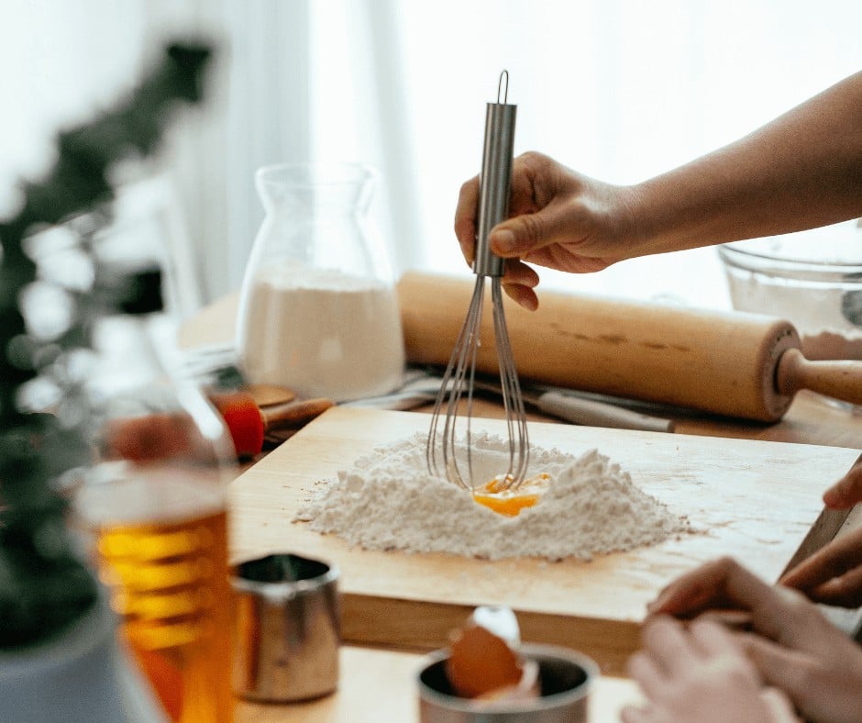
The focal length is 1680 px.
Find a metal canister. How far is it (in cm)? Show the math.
Position in the image: (285, 628)
Endpoints: (283, 700), (287, 553)
Size in the image = √((287 - 283)² + (700 - 553)²) = 147 px
Actual size ≈ 6.7 cm
Depth = focal length · actual size / size in the image = 1680 · 6.7 / 147 = 76.6 cm
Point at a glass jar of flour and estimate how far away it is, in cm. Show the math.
Position in the image: (319, 288)
Endpoints: (308, 165), (330, 398)
Size in the image = √((330 - 308)² + (398 - 165)²) = 234 px
Actual size ≈ 17.1 cm
Depth = focal length · actual size / size in the image = 1680 · 17.1 / 234 = 122.8 cm
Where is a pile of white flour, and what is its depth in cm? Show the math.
Position in the image: (476, 529)
Endpoints: (308, 502), (685, 518)
Size in the image = √((685 - 308)² + (518 - 502)²) = 377 px
Actual size ≈ 21.3 cm
Depth = focal length · actual size / size in the image = 1680 · 21.3 / 377 = 94.9 cm
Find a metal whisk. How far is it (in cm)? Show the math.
Position in the image: (473, 320)
Endpoints: (469, 489), (506, 71)
Size in the image = √((506 - 469)² + (489 - 71)²) = 420 px
Actual size ≈ 25.7 cm
Depth = focal length · actual size / size in the image = 1680 · 25.7 / 420 = 102.8 cm
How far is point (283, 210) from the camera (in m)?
1.23
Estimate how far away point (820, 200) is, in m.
1.13
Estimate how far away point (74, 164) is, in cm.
55.0
